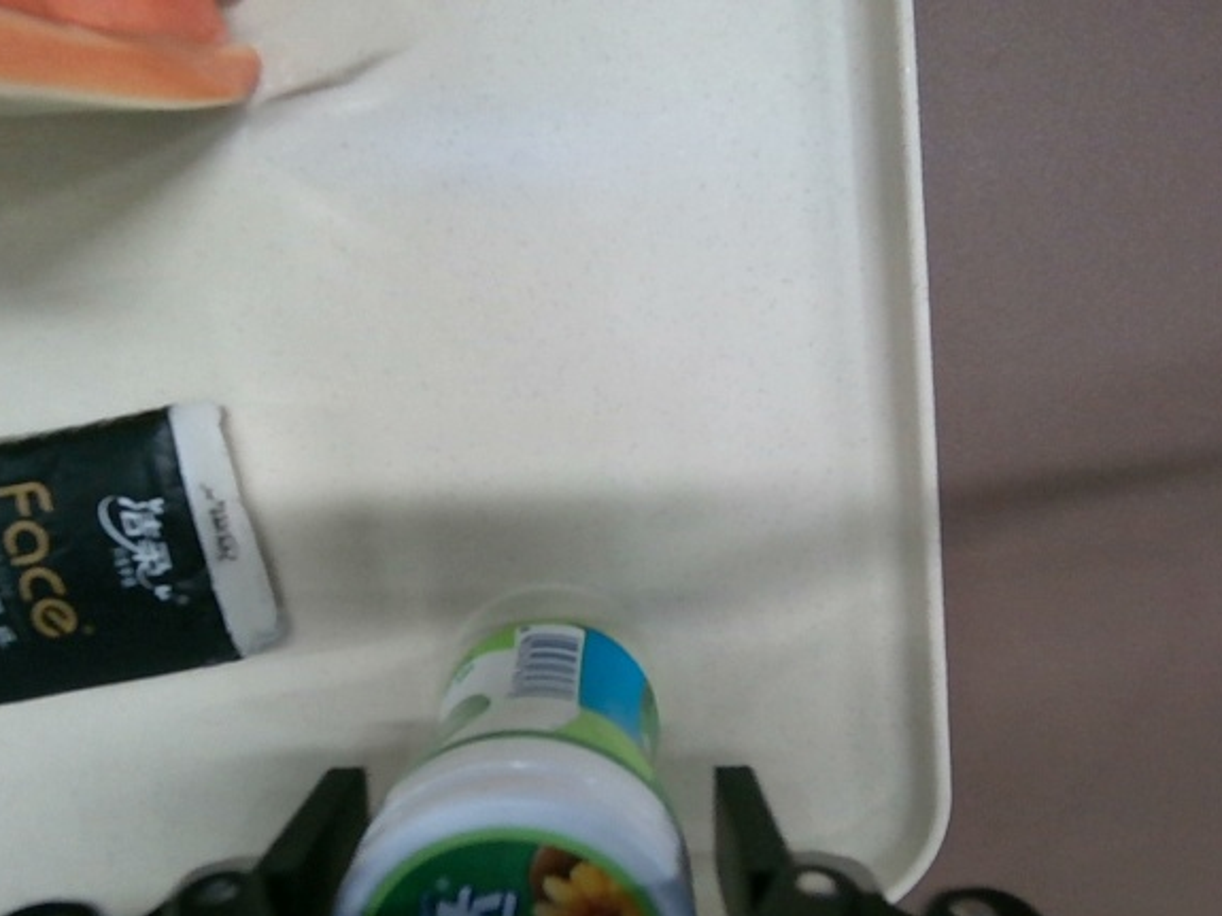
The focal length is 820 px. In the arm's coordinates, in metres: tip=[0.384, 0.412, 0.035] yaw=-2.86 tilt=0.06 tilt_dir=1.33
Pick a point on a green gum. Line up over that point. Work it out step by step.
Green gum: at (547, 691)
Where the gripper would land: (546, 792)
Error right in the picture ≈ 0.001 m
Error up in the picture ≈ 0.021 m
Picture right, in the arm's axes = (cos(yaw), sin(yaw)) = (cos(-2.86), sin(-2.86)) = (-0.961, -0.278)
Picture up, in the arm's axes = (-sin(yaw), cos(yaw)) = (0.278, -0.961)
Move = error right × picture right + error up × picture up = 0.001 × (-0.961, -0.278) + 0.021 × (0.278, -0.961) = (0.005, -0.020) m
Goal = tip + move = (0.384, 0.412) + (0.005, -0.020) = (0.389, 0.392) m
Distance to move = √(0.005² + (-0.020)²) = 0.021 m
Lined up to begin with (within 0.02 m)? 0.021 ≥ 0.02, so no
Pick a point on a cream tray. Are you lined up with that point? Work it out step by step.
Cream tray: at (653, 319)
Where the gripper would land: (546, 792)
Error right in the picture ≈ 0.022 m
Error up in the picture ≈ 0.089 m
Picture right, in the arm's axes = (cos(yaw), sin(yaw)) = (cos(-2.86), sin(-2.86)) = (-0.961, -0.278)
Picture up, in the arm's axes = (-sin(yaw), cos(yaw)) = (0.278, -0.961)
Move = error right × picture right + error up × picture up = 0.022 × (-0.961, -0.278) + 0.089 × (0.278, -0.961) = (0.004, -0.092) m
Goal = tip + move = (0.384, 0.412) + (0.004, -0.092) = (0.388, 0.320) m
Distance to move = √(0.004² + (-0.092)²) = 0.092 m
Lined up (within 0.02 m)? 0.092 ≥ 0.02, so no
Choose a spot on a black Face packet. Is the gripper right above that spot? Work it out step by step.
Black Face packet: at (56, 562)
Where the gripper would land: (546, 792)
Error right in the picture ≈ -0.097 m
Error up in the picture ≈ 0.044 m
Picture right, in the arm's axes = (cos(yaw), sin(yaw)) = (cos(-2.86), sin(-2.86)) = (-0.961, -0.278)
Picture up, in the arm's axes = (-sin(yaw), cos(yaw)) = (0.278, -0.961)
Move = error right × picture right + error up × picture up = -0.097 × (-0.961, -0.278) + 0.044 × (0.278, -0.961) = (0.105, -0.015) m
Goal = tip + move = (0.384, 0.412) + (0.105, -0.015) = (0.489, 0.397) m
Distance to move = √(0.105² + (-0.015)²) = 0.106 m
Lined up (within 0.02 m)? 0.106 ≥ 0.02, so no
